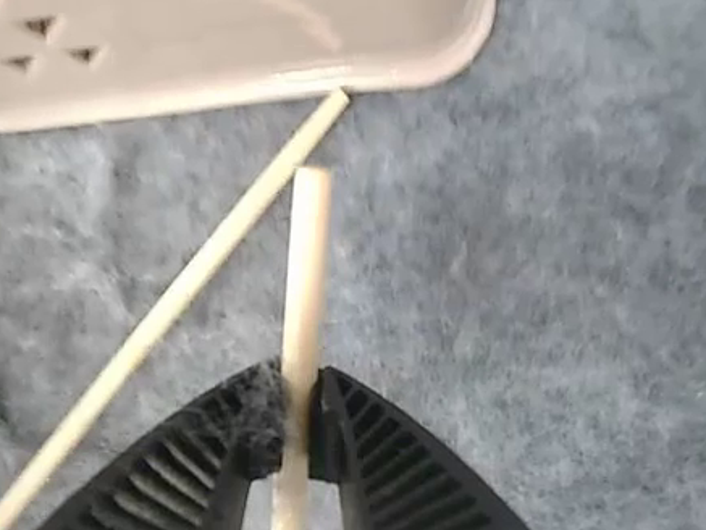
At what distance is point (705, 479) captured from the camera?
156mm

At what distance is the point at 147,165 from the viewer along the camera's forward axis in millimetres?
190

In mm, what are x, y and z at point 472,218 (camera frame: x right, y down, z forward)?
(27, -11, 170)

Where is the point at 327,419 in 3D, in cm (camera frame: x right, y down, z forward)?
(-0.4, 2.6, 12.1)

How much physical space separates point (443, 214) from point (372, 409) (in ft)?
0.207

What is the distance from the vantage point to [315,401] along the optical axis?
12.9 centimetres

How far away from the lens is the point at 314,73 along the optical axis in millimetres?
175

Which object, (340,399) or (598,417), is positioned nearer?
(340,399)

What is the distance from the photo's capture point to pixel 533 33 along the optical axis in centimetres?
16.9

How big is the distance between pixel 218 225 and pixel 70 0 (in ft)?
0.219

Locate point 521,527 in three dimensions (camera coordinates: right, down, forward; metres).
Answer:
(0.021, 0.033, 0.094)

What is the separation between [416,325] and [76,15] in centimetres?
9.7

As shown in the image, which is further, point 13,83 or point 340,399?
point 13,83

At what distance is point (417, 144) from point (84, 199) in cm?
9.0

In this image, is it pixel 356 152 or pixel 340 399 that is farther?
pixel 356 152

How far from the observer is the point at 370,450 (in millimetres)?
114

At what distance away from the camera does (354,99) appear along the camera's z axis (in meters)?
0.177

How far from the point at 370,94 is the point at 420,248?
0.039 m

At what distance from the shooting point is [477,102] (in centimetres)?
17.1

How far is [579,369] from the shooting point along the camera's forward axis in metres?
0.163
